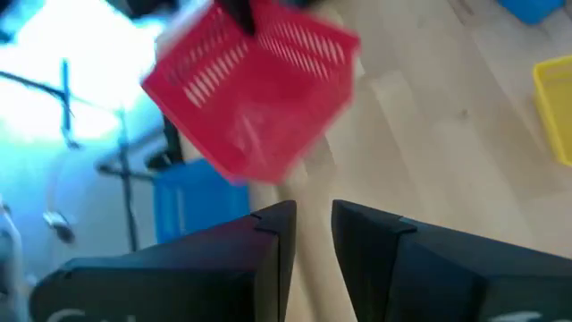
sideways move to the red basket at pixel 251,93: 0.044m to the left
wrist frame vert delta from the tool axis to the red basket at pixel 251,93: 0.025m up
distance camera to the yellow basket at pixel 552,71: 0.314m
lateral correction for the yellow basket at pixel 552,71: Right
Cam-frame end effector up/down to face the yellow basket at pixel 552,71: Up
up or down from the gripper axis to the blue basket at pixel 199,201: Down
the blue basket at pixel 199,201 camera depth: 0.497m
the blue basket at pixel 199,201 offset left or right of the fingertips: 0.164m to the left
